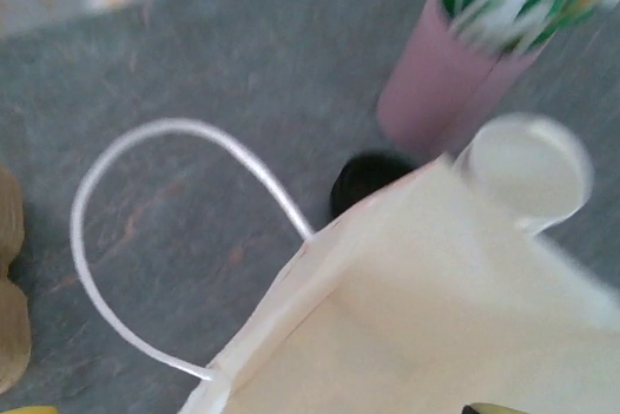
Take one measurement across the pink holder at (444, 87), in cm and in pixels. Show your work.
Physical span ≈ 9.9 cm
Opposite edges: (401, 56), (490, 112)
Apparent span = √((490 - 401)² + (112 - 56)²) = 105 px
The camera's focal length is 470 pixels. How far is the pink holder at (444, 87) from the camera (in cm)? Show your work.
Depth = focal length × physical span / apparent span = 470 × 9.9 / 105 = 44.3 cm
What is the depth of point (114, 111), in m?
0.51
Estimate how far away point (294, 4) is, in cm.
56.2
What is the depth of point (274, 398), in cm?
43.3
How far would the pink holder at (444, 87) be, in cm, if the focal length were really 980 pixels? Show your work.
Depth = focal length × physical span / apparent span = 980 × 9.9 / 105 = 92.4 cm
